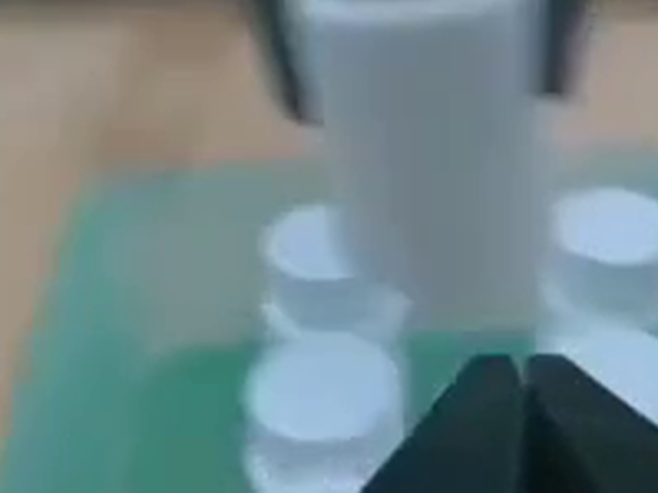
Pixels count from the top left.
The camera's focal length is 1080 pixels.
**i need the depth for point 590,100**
48.4 centimetres

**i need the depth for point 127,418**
34.2 centimetres

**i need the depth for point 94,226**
32.3 centimetres

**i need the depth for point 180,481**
32.3 centimetres

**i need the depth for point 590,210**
29.8 centimetres

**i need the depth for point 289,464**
24.7 centimetres

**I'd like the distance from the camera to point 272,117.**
48.9 centimetres

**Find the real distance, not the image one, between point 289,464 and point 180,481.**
8.6 centimetres

